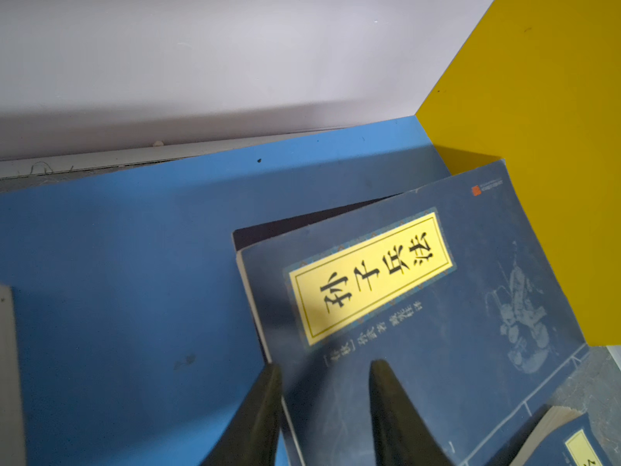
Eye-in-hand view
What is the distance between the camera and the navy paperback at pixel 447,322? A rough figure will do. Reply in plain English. I'd estimate 13 cm.
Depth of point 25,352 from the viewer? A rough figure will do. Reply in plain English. Maybe 12 cm.
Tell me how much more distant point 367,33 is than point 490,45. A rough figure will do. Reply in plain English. by 16 cm
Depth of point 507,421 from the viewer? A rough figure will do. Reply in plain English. It's 13 cm away.
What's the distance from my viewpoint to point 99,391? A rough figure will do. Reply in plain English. Maybe 12 cm.
